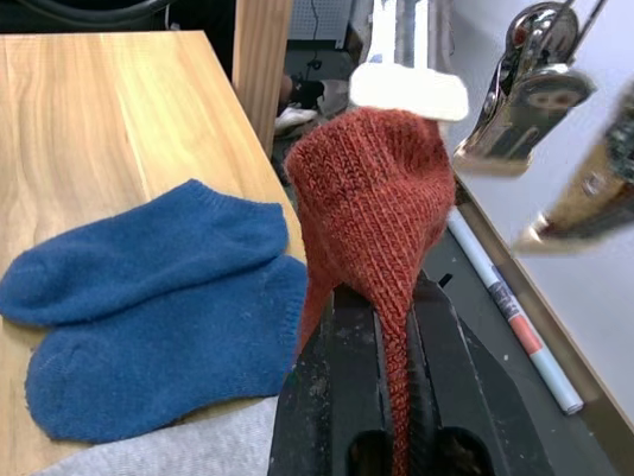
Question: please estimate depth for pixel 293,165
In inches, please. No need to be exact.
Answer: 3 inches

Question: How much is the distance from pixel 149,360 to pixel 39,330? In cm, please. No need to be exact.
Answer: 8 centimetres

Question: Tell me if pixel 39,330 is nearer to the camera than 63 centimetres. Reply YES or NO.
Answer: YES

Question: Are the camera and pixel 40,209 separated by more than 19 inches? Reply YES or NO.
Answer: NO

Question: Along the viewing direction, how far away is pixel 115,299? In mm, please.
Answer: 318 millimetres

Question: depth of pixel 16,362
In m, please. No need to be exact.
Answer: 0.30 metres

